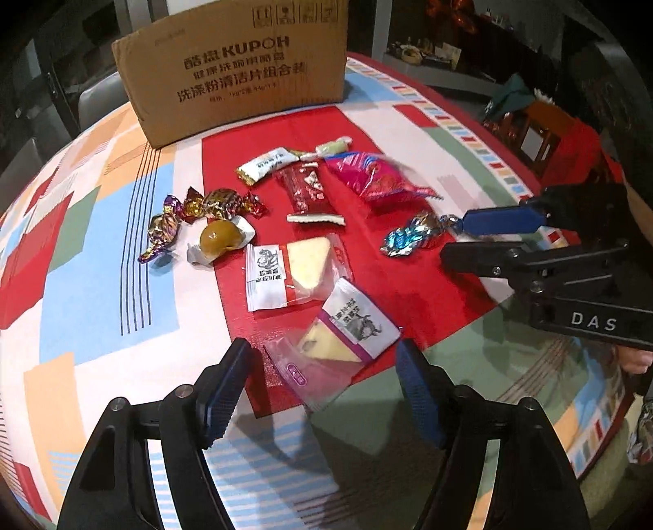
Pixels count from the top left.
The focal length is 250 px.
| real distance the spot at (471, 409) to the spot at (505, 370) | 3 inches |
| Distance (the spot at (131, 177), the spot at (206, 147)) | 4 inches |
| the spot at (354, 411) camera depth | 4 inches |
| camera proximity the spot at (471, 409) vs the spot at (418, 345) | The spot at (471, 409) |
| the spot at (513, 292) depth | 6 inches |
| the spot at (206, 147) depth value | 8 inches |
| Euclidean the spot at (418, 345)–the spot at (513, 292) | 3 inches |
